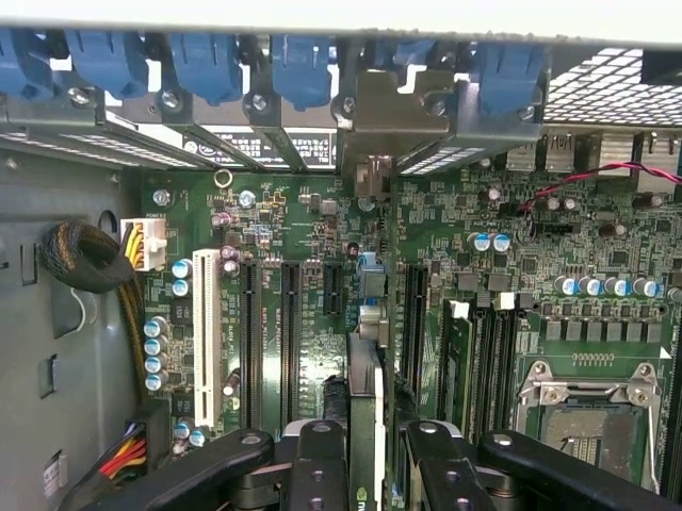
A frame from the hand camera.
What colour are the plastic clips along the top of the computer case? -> The plastic clips are blue.
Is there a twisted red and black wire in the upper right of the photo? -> Yes, a twisted red and black wire runs across the upper right.
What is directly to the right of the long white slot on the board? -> A long black slot is directly to the right of the white slot.
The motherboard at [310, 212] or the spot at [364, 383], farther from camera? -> motherboard
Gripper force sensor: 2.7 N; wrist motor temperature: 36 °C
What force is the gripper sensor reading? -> 2.7 N
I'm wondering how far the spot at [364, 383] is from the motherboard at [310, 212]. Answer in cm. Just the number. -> 9.5
